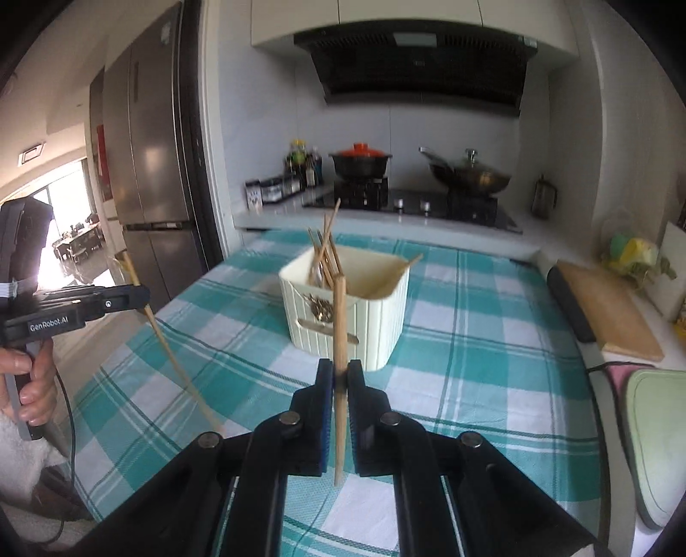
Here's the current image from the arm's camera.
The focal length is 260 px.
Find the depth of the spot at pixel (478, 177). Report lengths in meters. It's about 0.716 meters away.
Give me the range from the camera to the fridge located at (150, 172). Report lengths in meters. Close to 0.859 meters.
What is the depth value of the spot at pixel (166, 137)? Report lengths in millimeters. Somewhere near 735 millimeters.
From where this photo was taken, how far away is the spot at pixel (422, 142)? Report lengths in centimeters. Roughly 103.6 centimeters from the viewpoint.
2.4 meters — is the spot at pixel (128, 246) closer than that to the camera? Yep.
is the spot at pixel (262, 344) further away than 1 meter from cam Nope.
